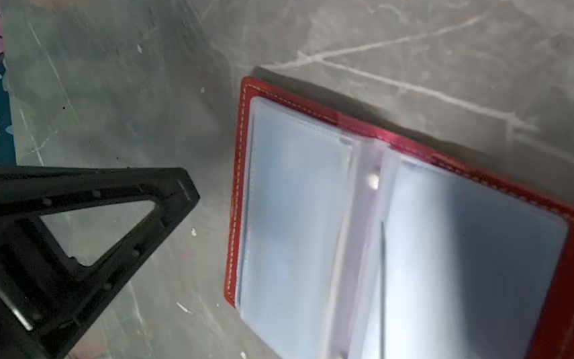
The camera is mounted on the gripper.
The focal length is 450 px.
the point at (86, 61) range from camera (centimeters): 35.8
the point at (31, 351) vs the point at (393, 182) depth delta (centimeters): 3.7
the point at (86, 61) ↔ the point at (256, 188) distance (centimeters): 21.3
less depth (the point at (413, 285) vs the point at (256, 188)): point at (413, 285)
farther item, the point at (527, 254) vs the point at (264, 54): point at (264, 54)
